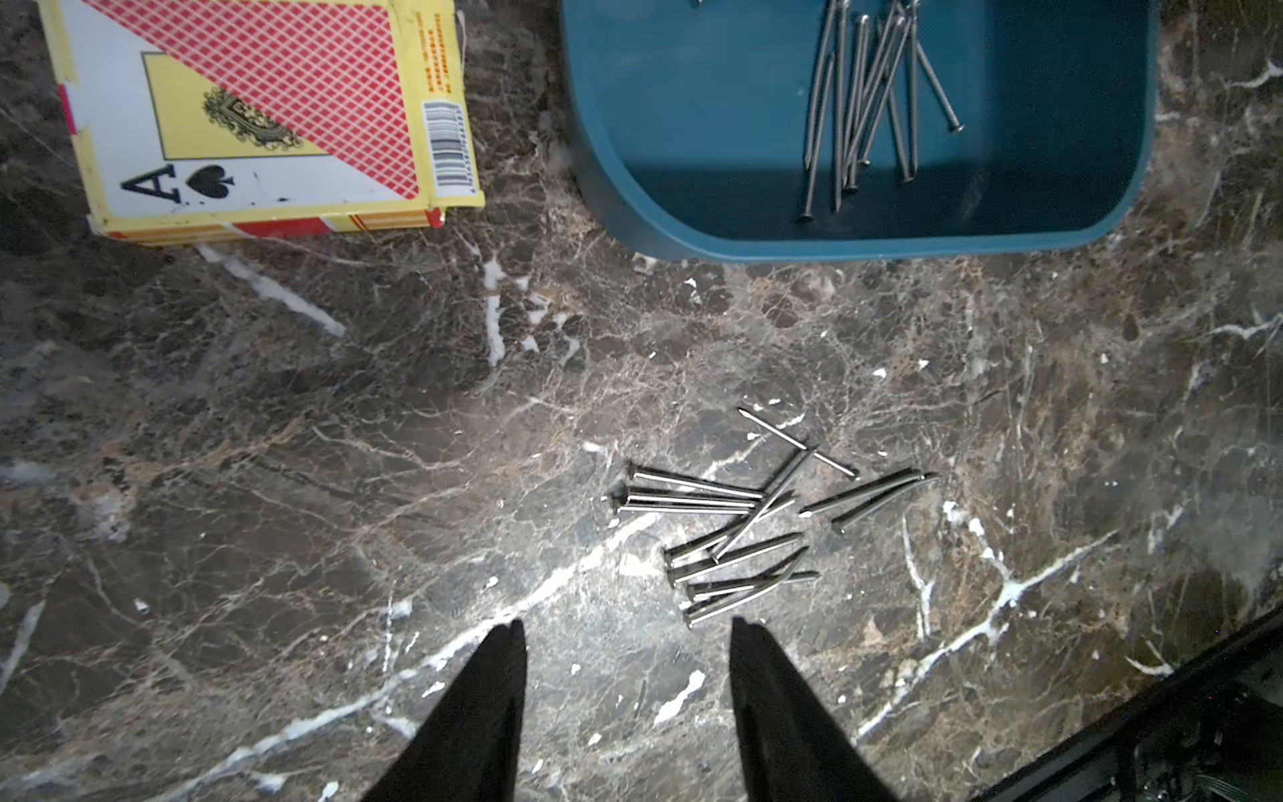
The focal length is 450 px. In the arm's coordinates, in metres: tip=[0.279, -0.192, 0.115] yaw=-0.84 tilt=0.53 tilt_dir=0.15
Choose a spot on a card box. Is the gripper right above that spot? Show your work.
Card box: at (264, 111)
Where the gripper would land: (559, 510)
Gap right in the image ≈ -0.092 m
Gap up in the image ≈ 0.130 m
Image right, in the arm's axes = (cos(yaw), sin(yaw)) = (cos(-0.84), sin(-0.84)) = (0.667, -0.745)
Image up, in the arm's axes = (-sin(yaw), cos(yaw)) = (0.745, 0.667)
Move = gap right × image right + gap up × image up = -0.092 × (0.667, -0.745) + 0.130 × (0.745, 0.667) = (0.035, 0.155) m
Goal = tip + move = (0.279, -0.192) + (0.035, 0.155) = (0.314, -0.037) m
Distance to move = √(0.035² + 0.155²) = 0.159 m
Lined up (within 0.02 m)? 0.159 ≥ 0.02, so no
